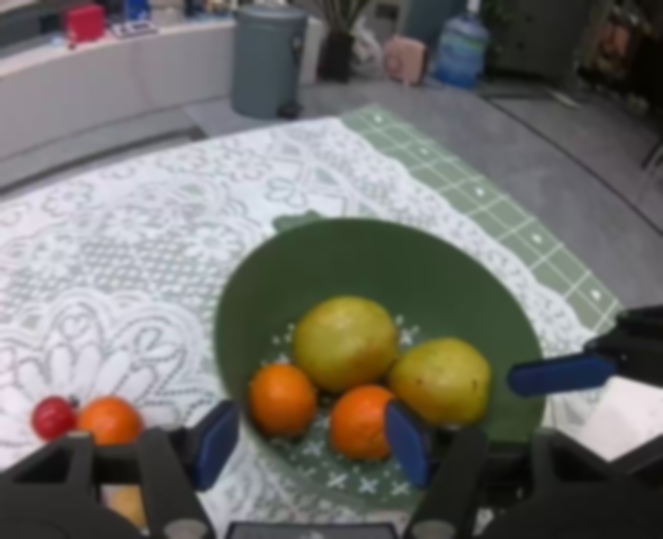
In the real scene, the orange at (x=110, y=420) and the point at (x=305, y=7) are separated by 1.947 m, point to point.
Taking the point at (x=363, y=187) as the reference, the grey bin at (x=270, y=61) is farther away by 0.835 m.
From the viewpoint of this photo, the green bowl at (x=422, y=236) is 0.293 m away.
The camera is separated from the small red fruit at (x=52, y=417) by 0.204 m.
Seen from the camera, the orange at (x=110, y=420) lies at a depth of 0.200 m.
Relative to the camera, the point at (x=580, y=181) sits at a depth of 1.655 m.
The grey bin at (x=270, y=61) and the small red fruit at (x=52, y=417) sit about 1.360 m from each other.
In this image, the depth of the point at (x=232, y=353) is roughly 0.224 m.
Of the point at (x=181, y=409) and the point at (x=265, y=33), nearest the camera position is the point at (x=181, y=409).
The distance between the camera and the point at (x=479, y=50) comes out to 2.000 m.
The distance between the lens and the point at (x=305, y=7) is 1.659 m.
